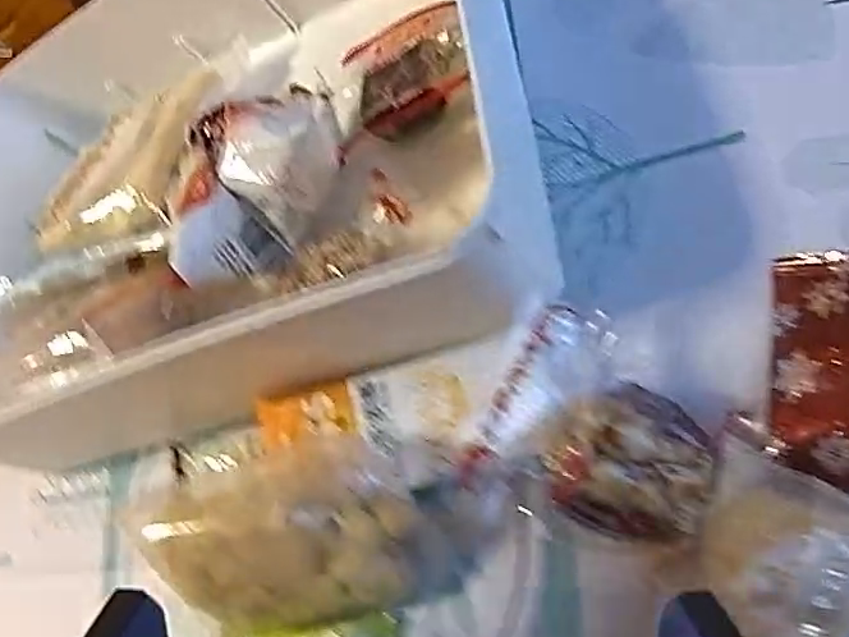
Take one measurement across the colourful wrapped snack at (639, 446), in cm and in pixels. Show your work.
True span ~ 4.4 cm
Opposite edges: (603, 534), (660, 396)
Span in pixels = sqrt((660 - 603)**2 + (534 - 396)**2) = 149 px
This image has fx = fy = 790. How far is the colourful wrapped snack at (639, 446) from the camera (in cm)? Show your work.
Depth = focal length * true span / span in pixels = 790 * 4.4 / 149 = 23.3 cm
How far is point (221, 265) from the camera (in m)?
0.30
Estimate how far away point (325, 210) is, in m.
0.32
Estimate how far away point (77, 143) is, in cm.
45.6
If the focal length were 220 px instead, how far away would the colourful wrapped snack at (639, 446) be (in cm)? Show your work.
Depth = focal length * true span / span in pixels = 220 * 4.4 / 149 = 6.5 cm
